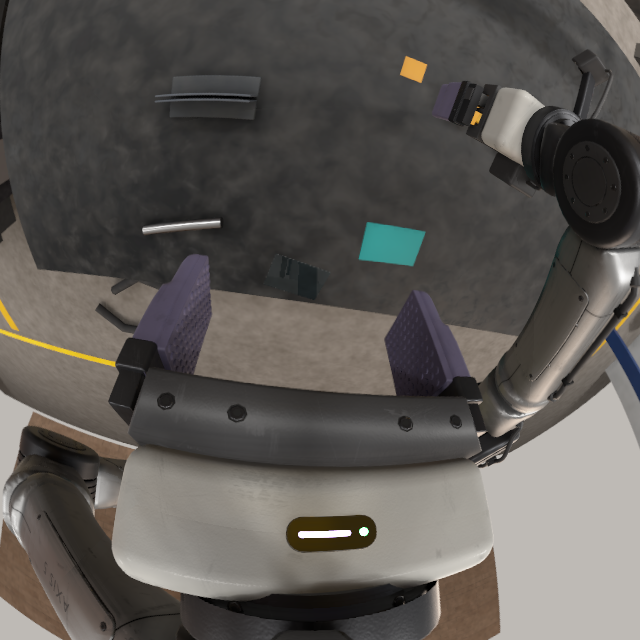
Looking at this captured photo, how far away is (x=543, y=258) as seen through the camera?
43.0cm

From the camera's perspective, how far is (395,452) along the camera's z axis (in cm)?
6.0

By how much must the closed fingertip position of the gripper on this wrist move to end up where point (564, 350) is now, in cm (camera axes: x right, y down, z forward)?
(19.0, 3.2, 1.5)

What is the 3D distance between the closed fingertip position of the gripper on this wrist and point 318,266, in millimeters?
333

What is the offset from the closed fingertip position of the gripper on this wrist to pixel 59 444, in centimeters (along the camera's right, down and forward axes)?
(-25.1, 13.2, 2.9)

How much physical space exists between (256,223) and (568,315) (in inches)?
15.72

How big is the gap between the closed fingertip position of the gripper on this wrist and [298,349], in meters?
1.956

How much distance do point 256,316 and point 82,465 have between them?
1.654 meters

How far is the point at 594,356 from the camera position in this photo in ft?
8.363

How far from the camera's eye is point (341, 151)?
0.316 meters

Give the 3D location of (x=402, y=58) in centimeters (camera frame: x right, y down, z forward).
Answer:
(10.2, -32.4, 21.6)

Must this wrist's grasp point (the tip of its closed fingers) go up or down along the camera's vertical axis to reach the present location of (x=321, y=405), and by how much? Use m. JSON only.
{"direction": "down", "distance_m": 0.030}

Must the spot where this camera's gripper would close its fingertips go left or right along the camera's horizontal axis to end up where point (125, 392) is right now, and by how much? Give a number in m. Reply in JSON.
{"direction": "left", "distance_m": 0.048}

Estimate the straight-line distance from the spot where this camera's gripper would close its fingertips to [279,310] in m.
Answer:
1.657

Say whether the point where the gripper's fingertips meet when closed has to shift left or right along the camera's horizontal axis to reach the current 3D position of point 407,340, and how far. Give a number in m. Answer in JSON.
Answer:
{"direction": "right", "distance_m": 0.047}

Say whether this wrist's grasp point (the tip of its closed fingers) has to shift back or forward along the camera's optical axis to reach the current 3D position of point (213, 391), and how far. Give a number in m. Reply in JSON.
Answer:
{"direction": "back", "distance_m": 0.070}

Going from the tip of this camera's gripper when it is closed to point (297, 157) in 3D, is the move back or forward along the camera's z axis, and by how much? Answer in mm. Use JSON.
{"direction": "forward", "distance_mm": 190}

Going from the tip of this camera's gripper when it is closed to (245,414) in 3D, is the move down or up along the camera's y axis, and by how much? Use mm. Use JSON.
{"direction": "down", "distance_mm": 31}

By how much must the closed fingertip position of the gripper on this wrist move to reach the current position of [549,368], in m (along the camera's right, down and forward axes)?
(0.194, 0.048, 0.034)

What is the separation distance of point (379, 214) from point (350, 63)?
0.743ft
